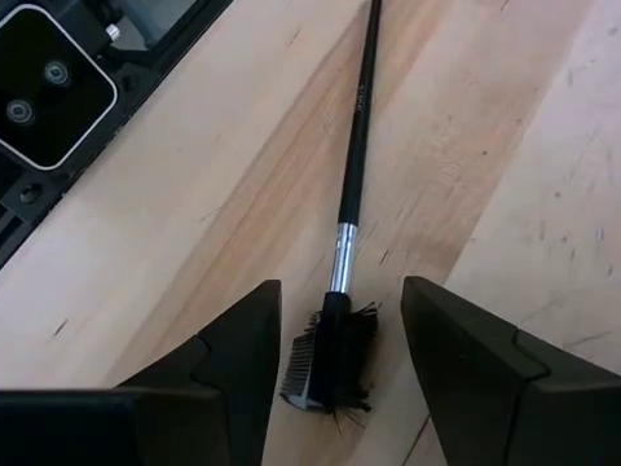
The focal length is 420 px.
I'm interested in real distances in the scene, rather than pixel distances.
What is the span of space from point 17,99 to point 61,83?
1.5 cm

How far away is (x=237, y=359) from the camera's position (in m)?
0.066

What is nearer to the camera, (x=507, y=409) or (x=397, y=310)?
(x=507, y=409)

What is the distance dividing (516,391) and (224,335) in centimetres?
4.7

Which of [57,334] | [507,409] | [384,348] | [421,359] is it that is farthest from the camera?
[57,334]

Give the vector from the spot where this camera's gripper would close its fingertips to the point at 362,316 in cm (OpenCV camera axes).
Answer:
(0.4, 0.6, 1.1)

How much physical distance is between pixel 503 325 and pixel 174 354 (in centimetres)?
5.8

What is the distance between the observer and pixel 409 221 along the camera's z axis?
12.1 cm

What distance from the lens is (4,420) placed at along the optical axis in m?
0.035

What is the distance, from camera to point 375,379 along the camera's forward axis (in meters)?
0.115

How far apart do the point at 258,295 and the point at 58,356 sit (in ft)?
0.283

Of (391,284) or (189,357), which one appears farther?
(391,284)

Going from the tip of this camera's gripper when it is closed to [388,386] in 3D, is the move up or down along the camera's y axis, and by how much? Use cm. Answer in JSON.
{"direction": "down", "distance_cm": 2.4}

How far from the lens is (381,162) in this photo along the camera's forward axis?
0.131m

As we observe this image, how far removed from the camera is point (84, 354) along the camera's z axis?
0.134m

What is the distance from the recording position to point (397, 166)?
128 millimetres

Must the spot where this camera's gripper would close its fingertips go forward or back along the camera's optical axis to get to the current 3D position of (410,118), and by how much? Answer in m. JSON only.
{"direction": "forward", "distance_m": 0.024}

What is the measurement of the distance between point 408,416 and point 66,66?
0.161m

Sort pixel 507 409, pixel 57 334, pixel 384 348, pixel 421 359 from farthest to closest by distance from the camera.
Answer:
pixel 57 334, pixel 384 348, pixel 421 359, pixel 507 409

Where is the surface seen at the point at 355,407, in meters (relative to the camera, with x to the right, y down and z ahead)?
(0.012, 0.046, 0.112)

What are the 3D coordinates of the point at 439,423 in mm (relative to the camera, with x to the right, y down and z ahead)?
(27, 40, 88)

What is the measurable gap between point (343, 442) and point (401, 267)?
0.161 ft

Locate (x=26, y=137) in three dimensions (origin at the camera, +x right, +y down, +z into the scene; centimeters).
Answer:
(-10.0, -3.4, 14.8)

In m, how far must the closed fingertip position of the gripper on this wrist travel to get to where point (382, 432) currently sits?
0.035

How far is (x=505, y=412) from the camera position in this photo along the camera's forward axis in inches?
2.48

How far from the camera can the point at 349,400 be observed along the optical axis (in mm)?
113

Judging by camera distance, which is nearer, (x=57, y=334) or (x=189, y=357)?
(x=189, y=357)
